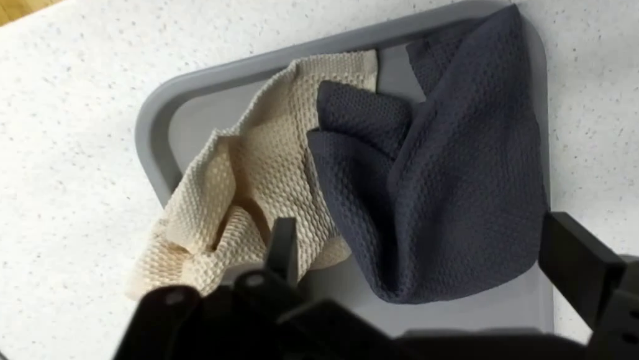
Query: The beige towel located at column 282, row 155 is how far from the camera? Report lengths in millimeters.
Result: 343 mm
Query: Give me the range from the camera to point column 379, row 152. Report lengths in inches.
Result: 12.9 in
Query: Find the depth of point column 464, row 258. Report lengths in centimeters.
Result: 33.6 cm
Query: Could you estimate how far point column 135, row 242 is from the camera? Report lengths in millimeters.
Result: 394 mm
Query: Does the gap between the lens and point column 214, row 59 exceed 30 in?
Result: no
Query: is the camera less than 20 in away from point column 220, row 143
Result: yes
